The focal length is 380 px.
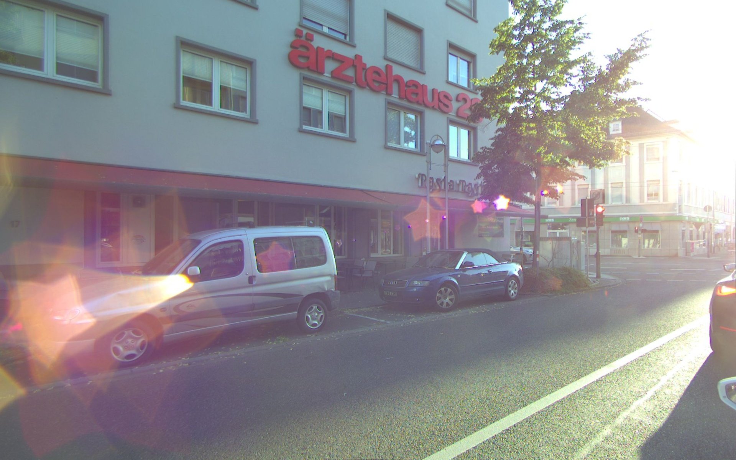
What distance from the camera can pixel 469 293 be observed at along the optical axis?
890 cm

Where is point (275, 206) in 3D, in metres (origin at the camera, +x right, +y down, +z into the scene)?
(-2.76, -0.71, 10.88)

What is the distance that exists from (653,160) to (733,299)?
131 feet

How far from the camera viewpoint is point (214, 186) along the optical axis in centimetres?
805

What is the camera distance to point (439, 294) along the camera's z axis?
8.37 meters

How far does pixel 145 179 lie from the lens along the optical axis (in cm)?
754

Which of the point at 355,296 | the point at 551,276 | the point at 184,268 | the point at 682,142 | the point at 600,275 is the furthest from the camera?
the point at 682,142

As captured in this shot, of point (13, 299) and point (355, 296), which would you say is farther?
point (355, 296)

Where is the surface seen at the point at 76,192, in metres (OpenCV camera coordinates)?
(-6.25, -0.83, 8.01)

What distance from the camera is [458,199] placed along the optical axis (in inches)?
599

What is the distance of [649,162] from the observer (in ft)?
119

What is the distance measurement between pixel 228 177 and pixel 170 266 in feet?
16.3

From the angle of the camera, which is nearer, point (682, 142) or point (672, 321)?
point (672, 321)

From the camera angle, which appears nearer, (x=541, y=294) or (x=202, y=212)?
(x=202, y=212)

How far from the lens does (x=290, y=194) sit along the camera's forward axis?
8.96 meters

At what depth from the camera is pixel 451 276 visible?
8502 millimetres

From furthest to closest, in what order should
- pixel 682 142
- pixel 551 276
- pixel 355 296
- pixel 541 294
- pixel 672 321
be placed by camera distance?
pixel 682 142 > pixel 551 276 > pixel 541 294 > pixel 355 296 > pixel 672 321

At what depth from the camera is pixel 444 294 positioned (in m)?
8.31

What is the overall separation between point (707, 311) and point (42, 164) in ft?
36.0

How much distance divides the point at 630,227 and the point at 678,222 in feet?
13.6

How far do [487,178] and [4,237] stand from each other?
41.5 feet

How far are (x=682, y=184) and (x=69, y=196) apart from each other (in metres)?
47.9

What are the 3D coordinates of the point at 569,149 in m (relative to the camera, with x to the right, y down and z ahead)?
(5.93, -2.39, 11.24)
